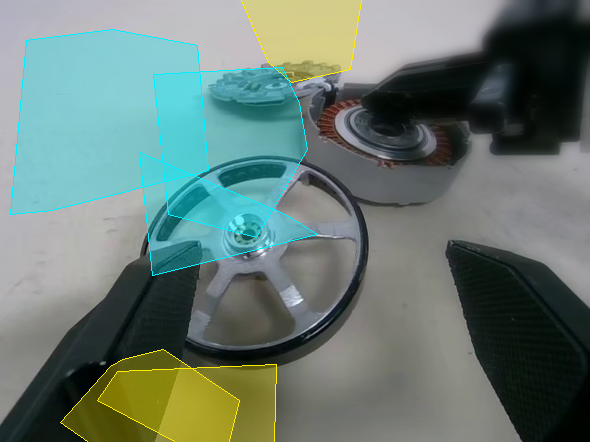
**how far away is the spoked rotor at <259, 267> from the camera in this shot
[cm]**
12 centimetres.

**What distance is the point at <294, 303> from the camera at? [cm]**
11 centimetres.

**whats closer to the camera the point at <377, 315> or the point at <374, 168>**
The point at <377, 315>.

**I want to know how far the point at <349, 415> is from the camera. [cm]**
11 centimetres.

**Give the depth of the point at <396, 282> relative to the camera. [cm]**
15 centimetres.

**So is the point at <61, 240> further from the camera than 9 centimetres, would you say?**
Yes.

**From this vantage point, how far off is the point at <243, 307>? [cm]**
14 centimetres.

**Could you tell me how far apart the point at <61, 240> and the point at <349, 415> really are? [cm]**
13 centimetres.

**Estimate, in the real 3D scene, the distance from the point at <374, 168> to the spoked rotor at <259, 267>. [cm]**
8 centimetres.

